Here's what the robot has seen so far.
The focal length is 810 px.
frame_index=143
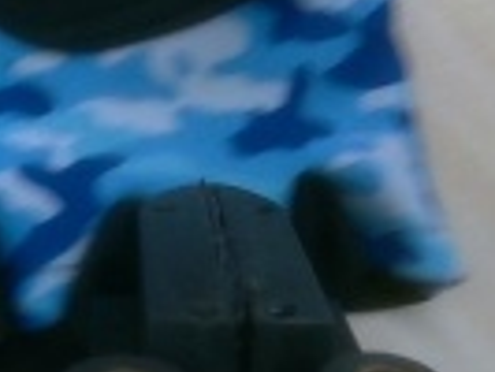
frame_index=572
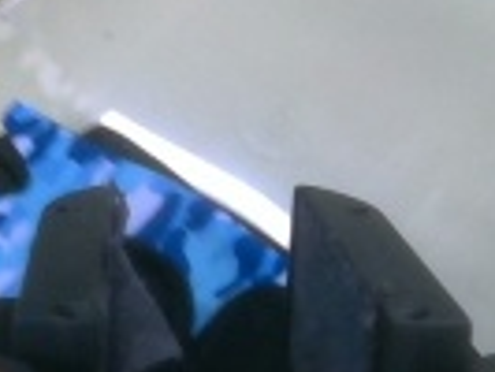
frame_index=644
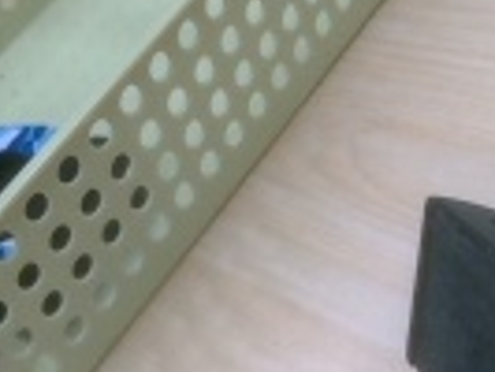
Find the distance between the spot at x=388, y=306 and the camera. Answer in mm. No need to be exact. About 252 mm from the camera.
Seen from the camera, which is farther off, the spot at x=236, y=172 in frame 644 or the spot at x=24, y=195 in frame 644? My answer is the spot at x=236, y=172 in frame 644.
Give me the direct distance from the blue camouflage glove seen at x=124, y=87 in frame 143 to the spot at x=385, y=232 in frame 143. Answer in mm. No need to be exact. Around 40 mm.
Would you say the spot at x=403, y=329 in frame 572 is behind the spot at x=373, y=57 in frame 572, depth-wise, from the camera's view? Nope
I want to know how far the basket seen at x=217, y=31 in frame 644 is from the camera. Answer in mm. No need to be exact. Approximately 266 mm.
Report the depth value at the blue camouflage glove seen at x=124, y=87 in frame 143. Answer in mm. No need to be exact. Roughly 109 mm.
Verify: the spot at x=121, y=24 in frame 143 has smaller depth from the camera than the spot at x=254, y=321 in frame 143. Nope
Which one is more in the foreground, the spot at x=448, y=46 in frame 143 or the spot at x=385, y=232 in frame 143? The spot at x=385, y=232 in frame 143 is the nearer one.
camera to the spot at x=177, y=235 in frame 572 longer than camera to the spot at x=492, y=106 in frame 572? Nope
